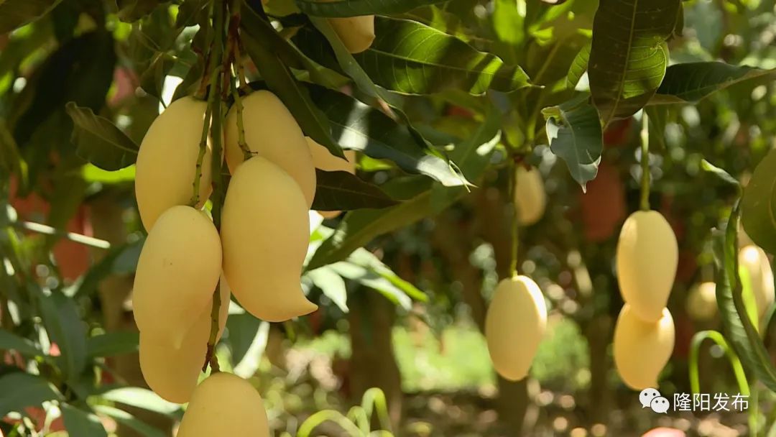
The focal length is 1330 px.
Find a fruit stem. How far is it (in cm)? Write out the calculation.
Position in the image: (514, 214)
Opposite edges: (513, 155), (513, 276)
Apparent size = 276 - 155 = 121 px
Physical size ≈ 12.9 cm
Depth = focal length × physical size / apparent size = 1330 × 12.9 / 121 = 141.8 cm
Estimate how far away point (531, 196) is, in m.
1.92
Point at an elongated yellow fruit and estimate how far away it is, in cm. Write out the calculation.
Position in the image: (266, 241)
Opposite edges: (257, 157), (275, 321)
Apparent size = √((275 - 257)² + (321 - 157)²) = 165 px
Physical size ≈ 11.9 cm
Depth = focal length × physical size / apparent size = 1330 × 11.9 / 165 = 95.9 cm
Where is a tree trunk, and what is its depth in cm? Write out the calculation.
Position in the image: (374, 351)
Opposite edges: (363, 289), (394, 428)
Apparent size = √((394 - 363)² + (428 - 289)²) = 142 px
Physical size ≈ 35.3 cm
Depth = focal length × physical size / apparent size = 1330 × 35.3 / 142 = 330.6 cm
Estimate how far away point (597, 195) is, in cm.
276.5
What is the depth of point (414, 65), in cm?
114.0
